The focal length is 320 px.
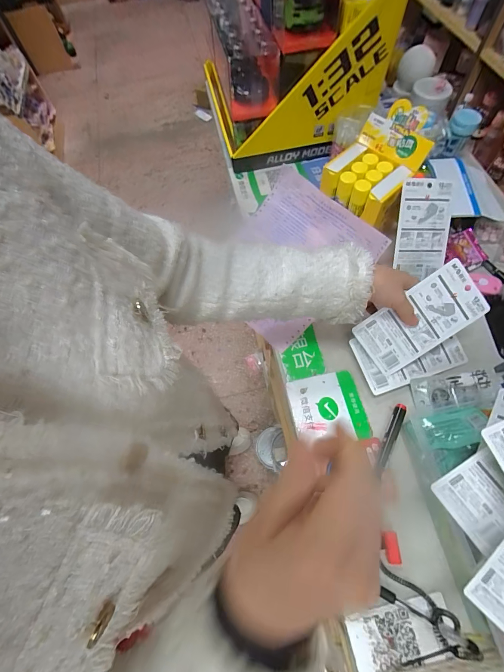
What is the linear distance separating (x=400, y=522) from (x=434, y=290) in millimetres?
291

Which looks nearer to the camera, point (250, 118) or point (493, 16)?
point (250, 118)

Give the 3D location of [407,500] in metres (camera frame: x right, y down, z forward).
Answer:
(0.187, 0.198, 0.381)

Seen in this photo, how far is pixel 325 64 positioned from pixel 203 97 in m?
2.073

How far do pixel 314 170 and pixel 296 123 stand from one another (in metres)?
0.090

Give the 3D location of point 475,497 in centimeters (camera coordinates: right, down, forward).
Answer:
(22.5, 16.2, 31.9)

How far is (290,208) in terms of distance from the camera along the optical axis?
0.590 m

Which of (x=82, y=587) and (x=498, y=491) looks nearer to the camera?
(x=82, y=587)

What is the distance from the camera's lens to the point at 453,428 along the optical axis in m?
0.387

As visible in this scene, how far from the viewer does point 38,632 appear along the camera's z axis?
5.77 inches

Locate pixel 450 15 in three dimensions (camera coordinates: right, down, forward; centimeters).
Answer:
(86.9, -140.4, 139.5)

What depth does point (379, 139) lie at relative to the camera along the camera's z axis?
20.11 inches

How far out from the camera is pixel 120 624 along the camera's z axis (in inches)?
7.30

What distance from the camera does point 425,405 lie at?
1.407 feet

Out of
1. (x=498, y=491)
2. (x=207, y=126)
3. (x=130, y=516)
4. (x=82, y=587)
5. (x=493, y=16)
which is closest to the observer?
(x=82, y=587)

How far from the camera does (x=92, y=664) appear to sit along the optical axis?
0.174 metres

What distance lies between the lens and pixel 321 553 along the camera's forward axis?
0.146 meters

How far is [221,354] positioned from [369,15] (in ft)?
3.921

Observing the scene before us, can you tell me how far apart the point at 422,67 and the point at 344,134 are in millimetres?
314

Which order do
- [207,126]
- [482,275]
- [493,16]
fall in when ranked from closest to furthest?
[482,275] → [493,16] → [207,126]

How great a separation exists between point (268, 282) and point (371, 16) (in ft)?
1.569

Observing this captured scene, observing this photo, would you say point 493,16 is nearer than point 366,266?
No

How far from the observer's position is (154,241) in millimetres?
297
